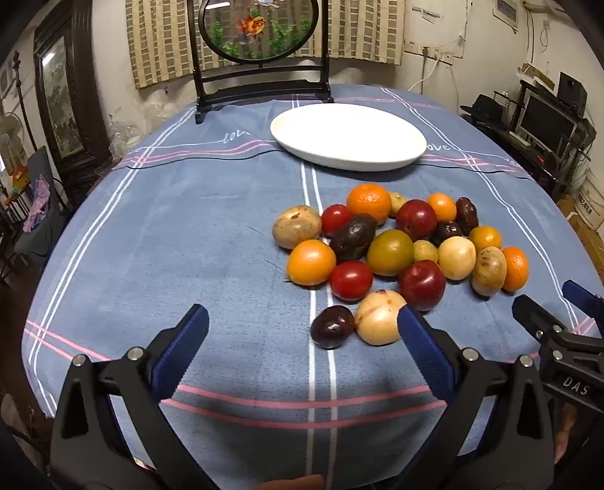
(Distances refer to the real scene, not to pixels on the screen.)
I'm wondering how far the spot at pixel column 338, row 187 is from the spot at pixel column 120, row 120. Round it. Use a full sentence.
Measured in 3D, the distance from the spot at pixel column 120, row 120 to the spot at pixel column 338, row 187 is 63 inches.
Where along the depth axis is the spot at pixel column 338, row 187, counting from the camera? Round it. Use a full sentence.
The spot at pixel column 338, row 187 sits 11 inches from the camera.
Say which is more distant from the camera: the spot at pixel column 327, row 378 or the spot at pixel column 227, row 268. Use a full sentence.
Checking the spot at pixel column 327, row 378 against the spot at pixel column 227, row 268, the farther from the camera turns out to be the spot at pixel column 227, row 268.
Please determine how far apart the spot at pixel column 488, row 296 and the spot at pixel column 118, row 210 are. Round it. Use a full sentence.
In the real scene, the spot at pixel column 488, row 296 and the spot at pixel column 118, row 210 are separated by 18 inches, point to point.
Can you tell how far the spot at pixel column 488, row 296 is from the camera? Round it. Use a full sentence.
The distance between the lens and the spot at pixel column 488, row 296 is 6 inches.
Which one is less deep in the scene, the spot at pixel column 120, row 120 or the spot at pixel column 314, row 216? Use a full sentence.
Of the spot at pixel column 120, row 120 and the spot at pixel column 314, row 216, the camera is closer to the spot at pixel column 314, row 216.
